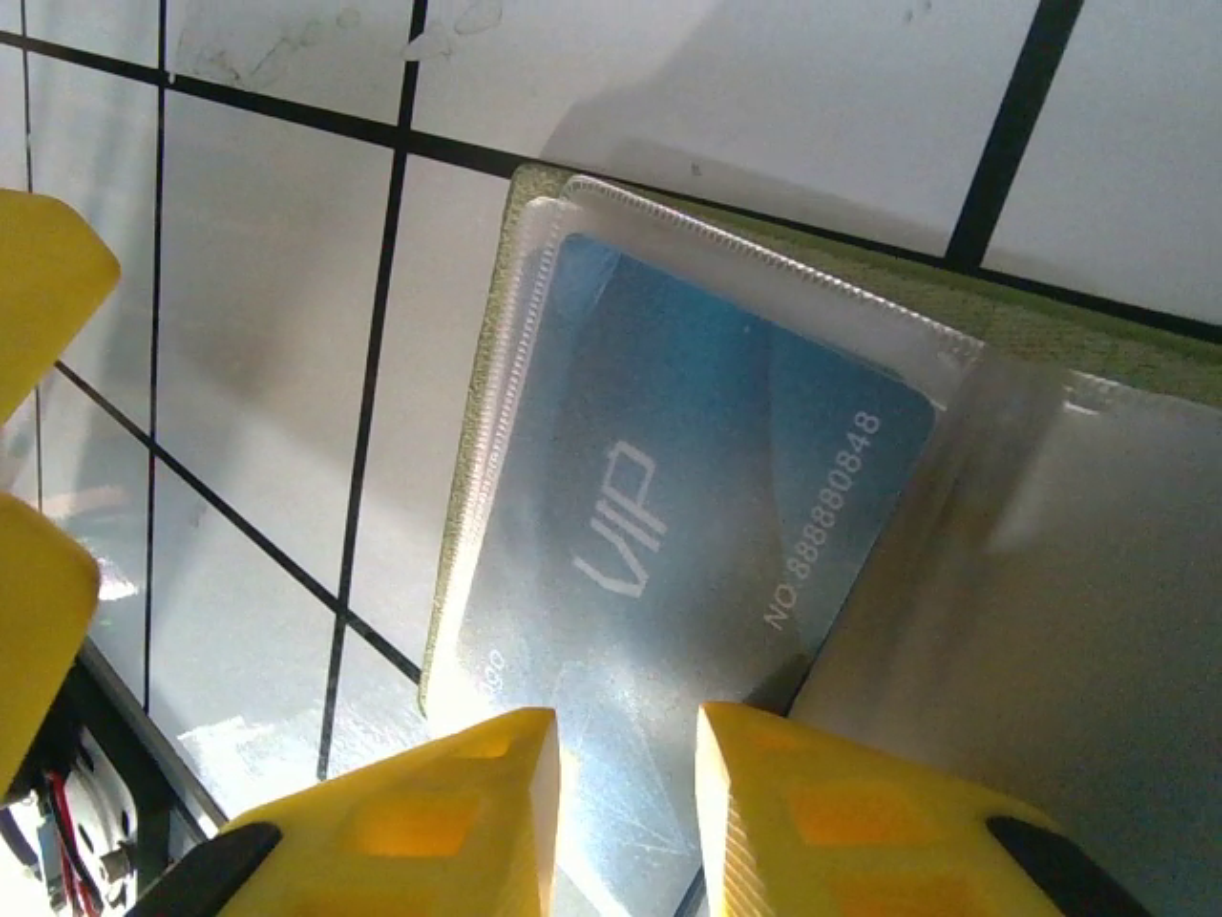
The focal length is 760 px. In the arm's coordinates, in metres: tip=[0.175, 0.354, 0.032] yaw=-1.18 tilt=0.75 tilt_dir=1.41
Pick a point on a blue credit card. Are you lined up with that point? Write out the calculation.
Blue credit card: pixel (707, 469)
Spot straight below the gripper: (683, 710)
Error right in the image ≈ 0.006 m
Error up in the image ≈ 0.033 m
Image right, in the arm's axes = (cos(yaw), sin(yaw)) = (cos(-1.18), sin(-1.18)) = (0.381, -0.925)
Image up, in the arm's axes = (-sin(yaw), cos(yaw)) = (0.925, 0.381)
Move = error right × image right + error up × image up = 0.006 × (0.381, -0.925) + 0.033 × (0.925, 0.381) = (0.033, 0.007) m
Target = tip + move = (0.175, 0.354) + (0.033, 0.007) = (0.208, 0.361) m
Length of the move = √(0.033² + 0.007²) = 0.034 m
Lined up (within 0.02 m)? 0.034 ≥ 0.02, so no
